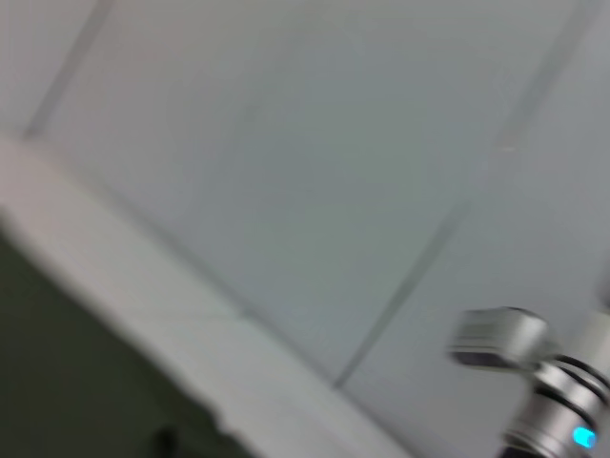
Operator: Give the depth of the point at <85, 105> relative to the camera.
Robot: Around 1.151m.
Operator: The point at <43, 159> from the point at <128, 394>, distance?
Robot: Around 0.688m.
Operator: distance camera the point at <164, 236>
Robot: Around 1.062m.
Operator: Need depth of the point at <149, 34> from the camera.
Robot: Around 1.114m.
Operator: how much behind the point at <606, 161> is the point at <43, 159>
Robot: Around 0.269m.
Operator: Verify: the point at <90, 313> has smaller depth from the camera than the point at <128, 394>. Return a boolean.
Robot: False
